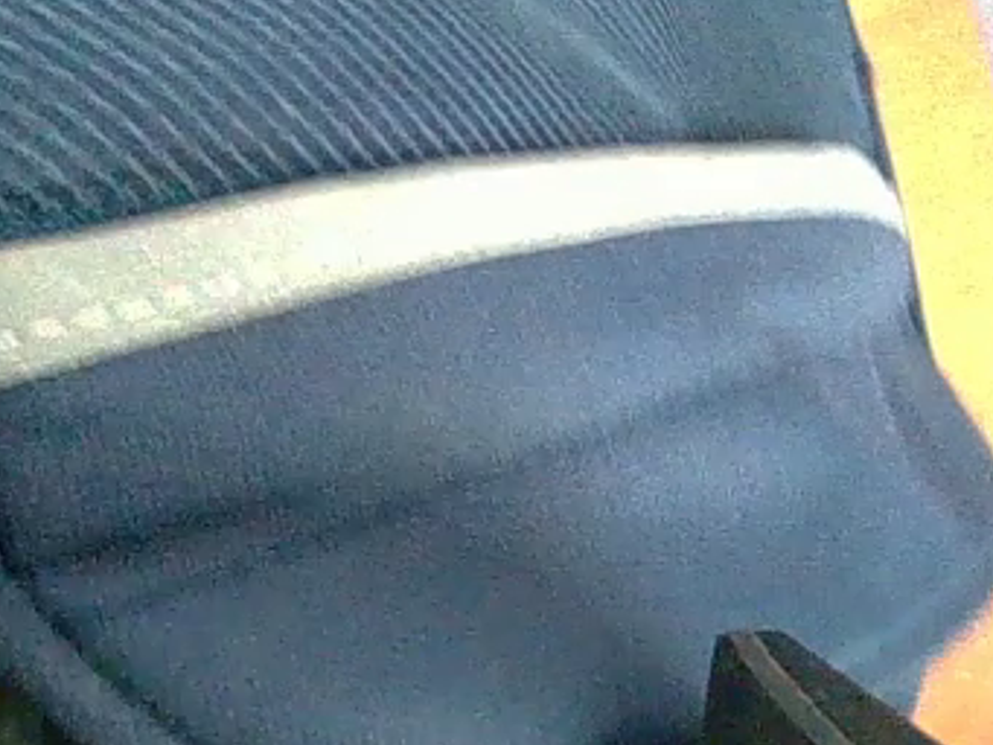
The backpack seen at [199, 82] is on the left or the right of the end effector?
Left
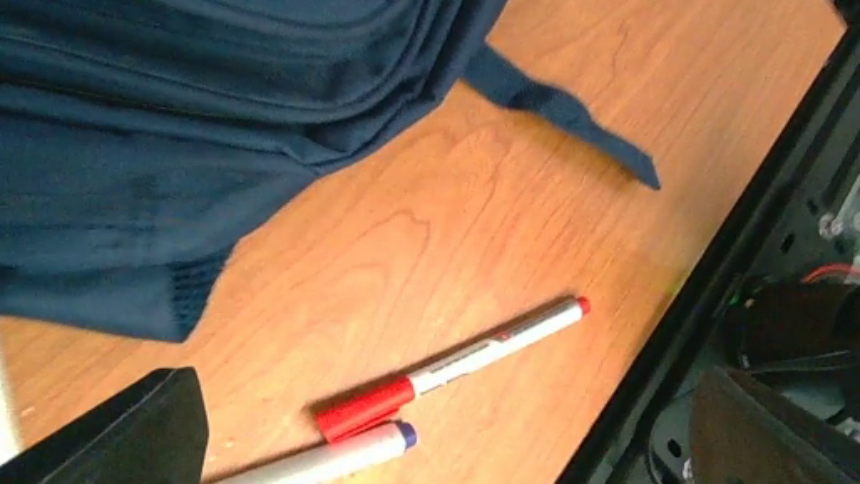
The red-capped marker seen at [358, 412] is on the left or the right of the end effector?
Left
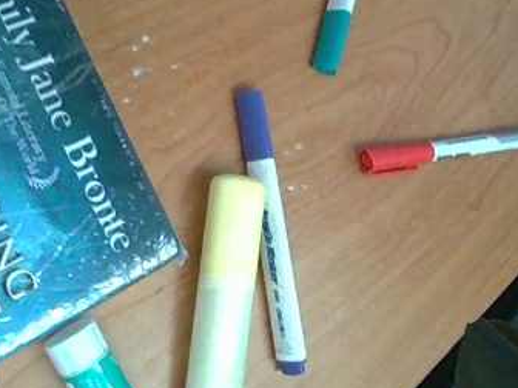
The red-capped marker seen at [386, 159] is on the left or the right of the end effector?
Right
